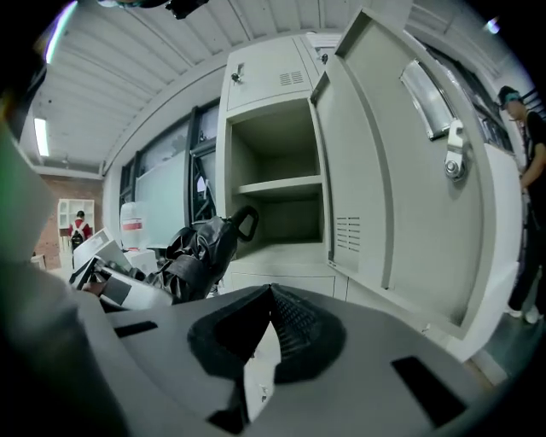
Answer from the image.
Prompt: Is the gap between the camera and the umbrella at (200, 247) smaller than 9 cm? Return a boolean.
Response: false

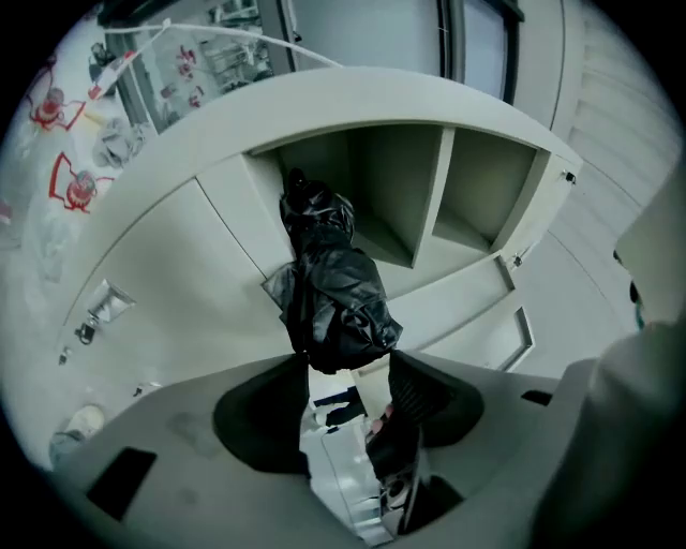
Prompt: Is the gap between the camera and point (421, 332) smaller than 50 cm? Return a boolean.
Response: true

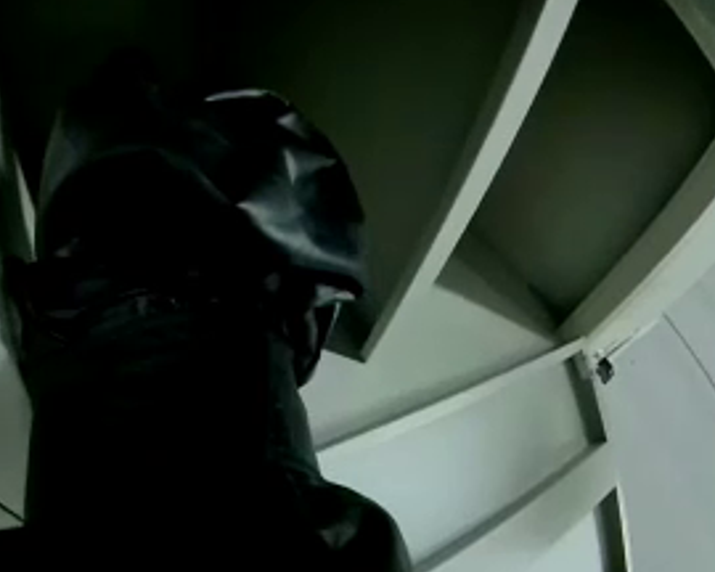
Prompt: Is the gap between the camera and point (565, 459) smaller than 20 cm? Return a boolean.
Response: false

